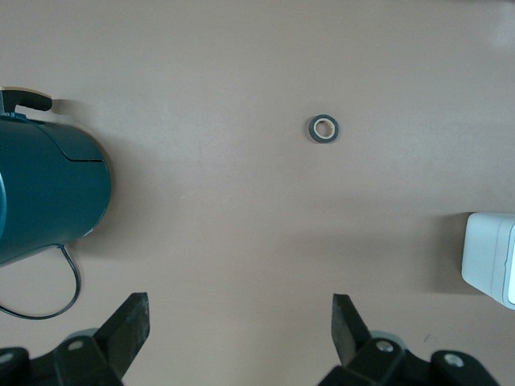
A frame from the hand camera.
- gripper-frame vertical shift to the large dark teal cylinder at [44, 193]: 1.7 inches up
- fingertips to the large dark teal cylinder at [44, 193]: 15.1 inches
